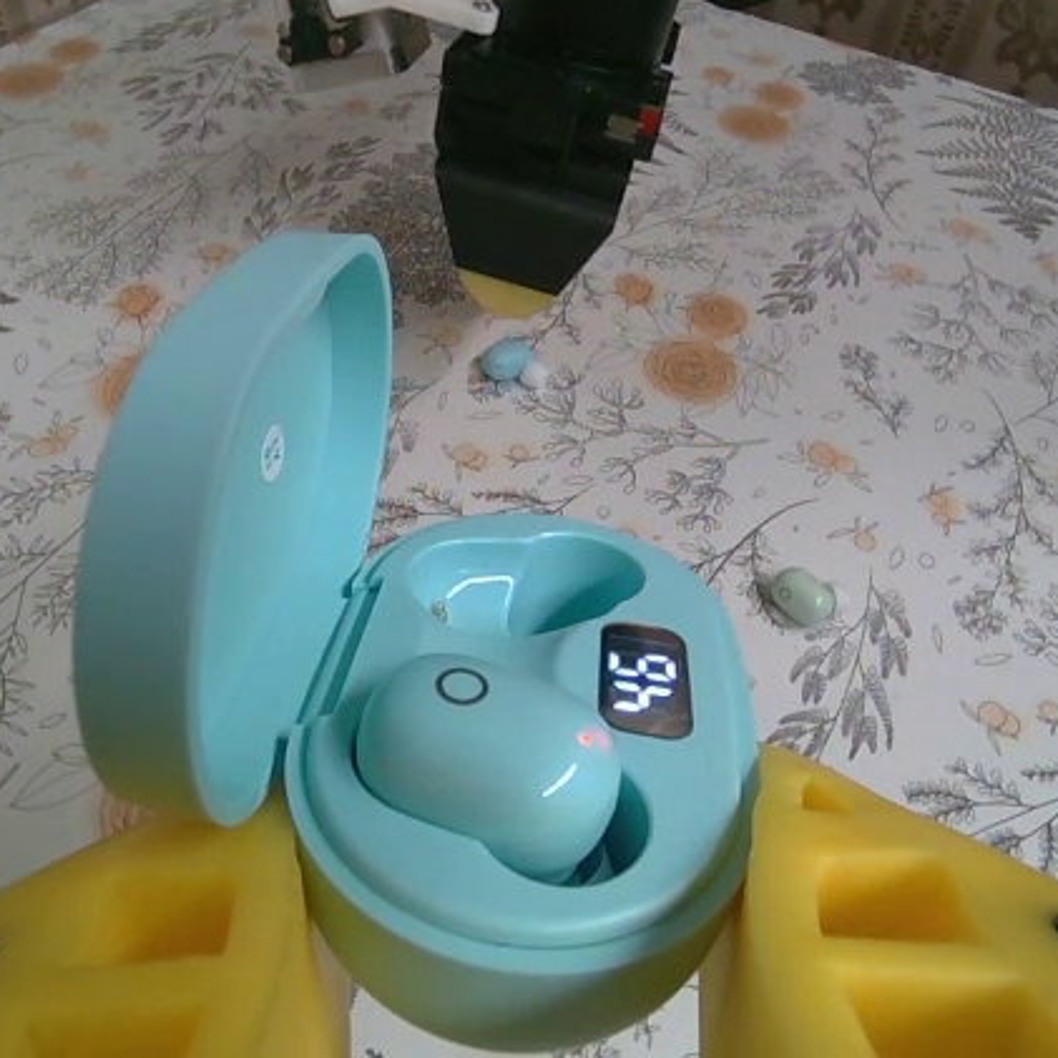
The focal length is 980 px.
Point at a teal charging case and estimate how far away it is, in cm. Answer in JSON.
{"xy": [245, 624], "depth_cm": 8.5}
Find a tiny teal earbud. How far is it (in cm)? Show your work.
Position in the image: (478, 750)
Opposite edges: (374, 696), (609, 816)
Size in the image = sqrt((609 - 374)^2 + (816 - 696)^2) = 264 px
Physical size: about 2.0 cm
Depth = focal length * physical size / size in the image = 980 * 2.0 / 264 = 7.4 cm
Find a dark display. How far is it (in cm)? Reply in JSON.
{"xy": [647, 699], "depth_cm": 8.7}
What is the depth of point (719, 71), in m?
0.596
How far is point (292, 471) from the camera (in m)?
0.097
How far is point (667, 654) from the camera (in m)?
0.093
